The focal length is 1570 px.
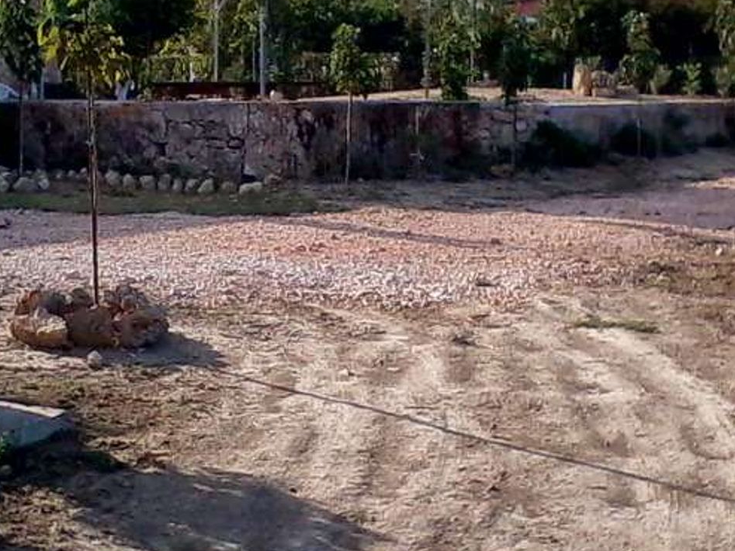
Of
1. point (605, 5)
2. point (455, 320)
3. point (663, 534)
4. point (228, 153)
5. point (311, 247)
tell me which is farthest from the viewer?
point (605, 5)

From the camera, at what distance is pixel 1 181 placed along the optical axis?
63.6ft

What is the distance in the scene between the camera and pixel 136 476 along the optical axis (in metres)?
6.41

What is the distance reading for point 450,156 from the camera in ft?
67.6

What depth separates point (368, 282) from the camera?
11.8 m

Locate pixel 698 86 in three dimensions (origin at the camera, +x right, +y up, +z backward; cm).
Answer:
(678, 390, -3289)

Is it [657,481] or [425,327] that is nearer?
[657,481]

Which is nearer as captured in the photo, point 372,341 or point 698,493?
point 698,493

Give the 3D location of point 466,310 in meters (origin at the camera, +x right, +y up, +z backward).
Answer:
(0.66, -0.24, -10.78)

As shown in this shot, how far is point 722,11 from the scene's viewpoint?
32230 millimetres

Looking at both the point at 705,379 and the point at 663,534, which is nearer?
the point at 663,534

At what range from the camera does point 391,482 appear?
6.50 meters

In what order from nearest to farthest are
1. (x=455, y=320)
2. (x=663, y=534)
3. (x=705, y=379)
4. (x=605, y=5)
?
(x=663, y=534) → (x=705, y=379) → (x=455, y=320) → (x=605, y=5)

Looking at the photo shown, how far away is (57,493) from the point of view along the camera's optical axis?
6103 millimetres

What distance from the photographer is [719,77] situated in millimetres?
29546

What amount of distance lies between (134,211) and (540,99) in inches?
408

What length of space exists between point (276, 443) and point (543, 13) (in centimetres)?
2883

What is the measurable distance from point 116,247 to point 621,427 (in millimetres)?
6950

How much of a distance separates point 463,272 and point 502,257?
1008 millimetres

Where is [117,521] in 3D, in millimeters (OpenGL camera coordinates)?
(-931, -919, -5838)

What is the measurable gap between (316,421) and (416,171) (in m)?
12.9

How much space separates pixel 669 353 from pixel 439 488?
3390mm

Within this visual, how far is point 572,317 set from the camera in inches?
417
